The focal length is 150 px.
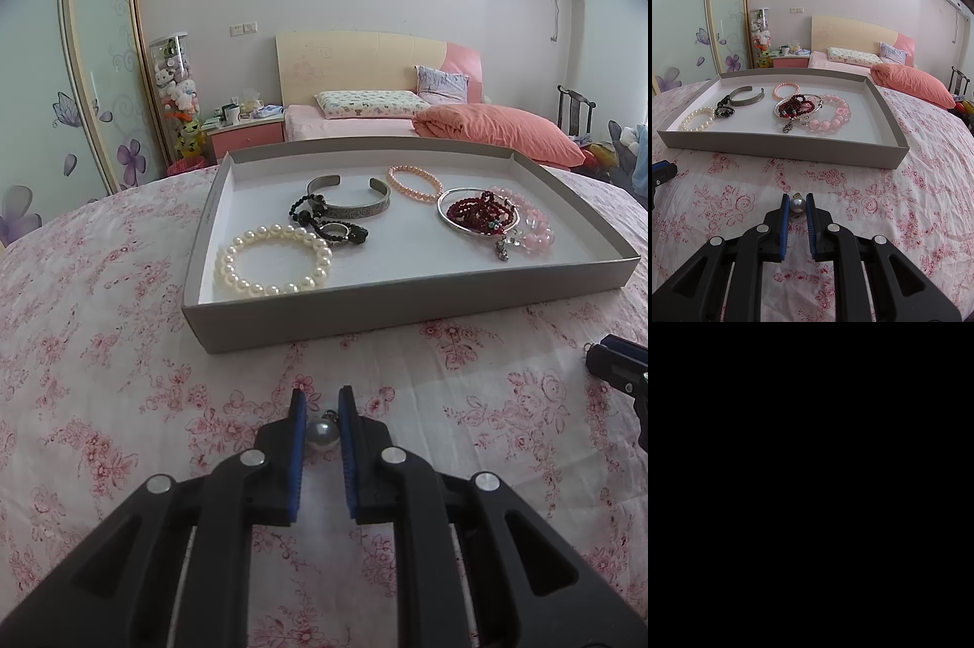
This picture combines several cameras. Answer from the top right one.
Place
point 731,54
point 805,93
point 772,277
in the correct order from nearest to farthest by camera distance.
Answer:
point 772,277 < point 805,93 < point 731,54

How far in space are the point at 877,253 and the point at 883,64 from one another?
4.480ft

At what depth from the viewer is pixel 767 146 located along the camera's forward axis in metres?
0.140

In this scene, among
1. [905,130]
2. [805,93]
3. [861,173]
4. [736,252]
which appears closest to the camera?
[736,252]

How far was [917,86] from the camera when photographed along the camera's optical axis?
80.8 cm

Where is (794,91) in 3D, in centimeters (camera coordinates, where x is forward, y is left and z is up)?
(25.0, 3.0, 12.2)

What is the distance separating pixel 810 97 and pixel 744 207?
0.176m

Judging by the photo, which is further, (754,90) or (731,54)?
(731,54)

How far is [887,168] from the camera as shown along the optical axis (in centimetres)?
15.4

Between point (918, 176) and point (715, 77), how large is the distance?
0.405 metres

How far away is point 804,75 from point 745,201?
25.5 centimetres

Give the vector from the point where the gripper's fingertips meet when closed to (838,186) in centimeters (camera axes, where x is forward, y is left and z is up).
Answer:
(1.1, -3.5, 1.3)

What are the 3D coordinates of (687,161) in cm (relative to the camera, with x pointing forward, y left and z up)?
(14.4, 15.7, 0.0)

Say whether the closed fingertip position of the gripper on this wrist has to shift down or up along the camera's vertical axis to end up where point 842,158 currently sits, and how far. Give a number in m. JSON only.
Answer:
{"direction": "up", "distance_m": 0.039}

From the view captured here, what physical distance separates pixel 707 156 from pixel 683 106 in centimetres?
13.2

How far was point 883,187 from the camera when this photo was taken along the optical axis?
0.143 m

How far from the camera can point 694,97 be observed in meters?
0.201

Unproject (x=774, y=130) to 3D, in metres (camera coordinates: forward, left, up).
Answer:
(0.182, 0.047, 0.038)

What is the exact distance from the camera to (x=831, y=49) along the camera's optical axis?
1.457 meters

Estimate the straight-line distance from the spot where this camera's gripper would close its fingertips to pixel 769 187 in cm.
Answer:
3.1

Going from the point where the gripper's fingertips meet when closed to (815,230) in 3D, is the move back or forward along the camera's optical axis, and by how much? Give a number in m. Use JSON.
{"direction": "back", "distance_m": 0.051}

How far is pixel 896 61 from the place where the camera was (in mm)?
1472

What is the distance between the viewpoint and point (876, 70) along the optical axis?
1110 millimetres

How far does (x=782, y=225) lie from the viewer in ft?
0.265

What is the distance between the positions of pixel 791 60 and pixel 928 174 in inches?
74.17

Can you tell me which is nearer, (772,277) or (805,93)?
(772,277)
